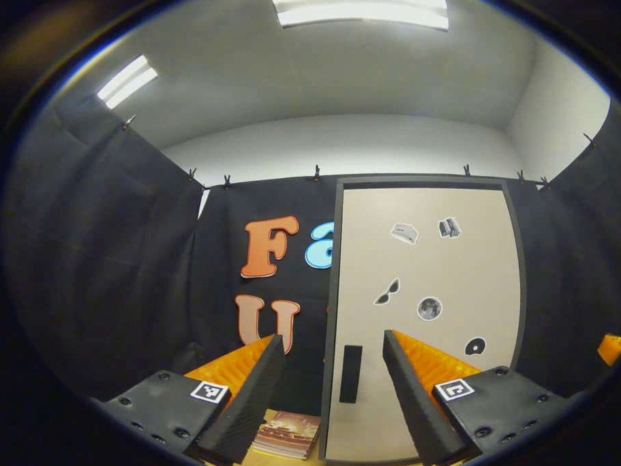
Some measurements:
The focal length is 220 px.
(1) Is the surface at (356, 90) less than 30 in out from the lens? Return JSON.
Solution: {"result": false}
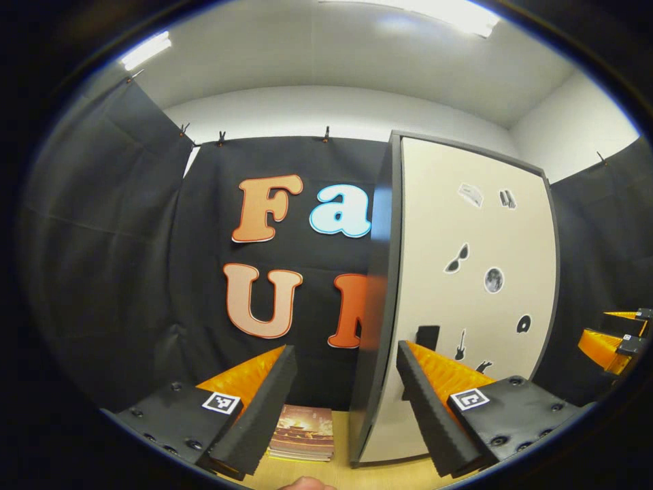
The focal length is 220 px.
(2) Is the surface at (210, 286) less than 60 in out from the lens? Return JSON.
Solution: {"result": true}
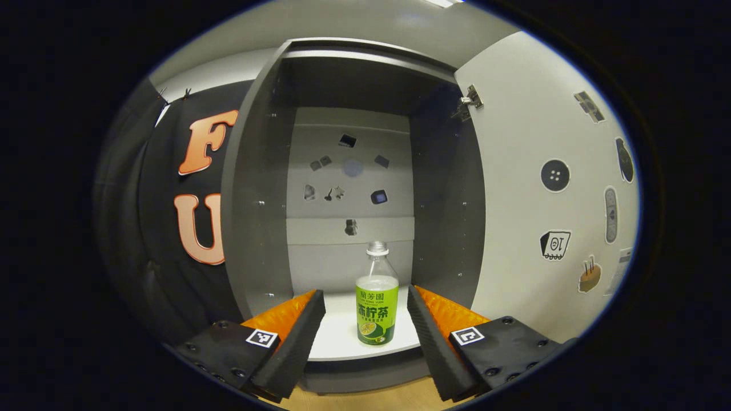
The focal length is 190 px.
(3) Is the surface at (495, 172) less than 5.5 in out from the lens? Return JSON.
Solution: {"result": false}
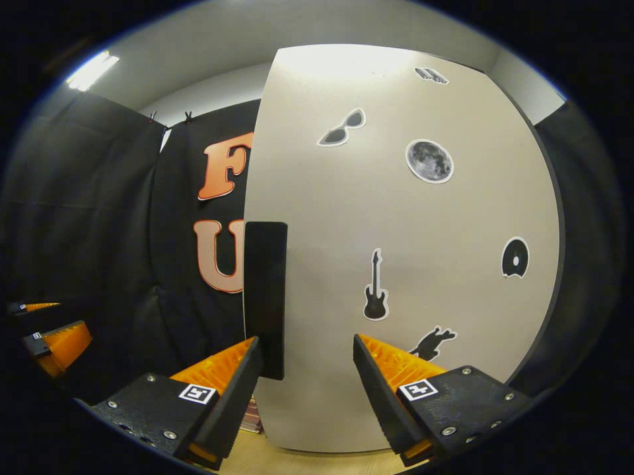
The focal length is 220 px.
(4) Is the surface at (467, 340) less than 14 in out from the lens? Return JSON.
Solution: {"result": true}
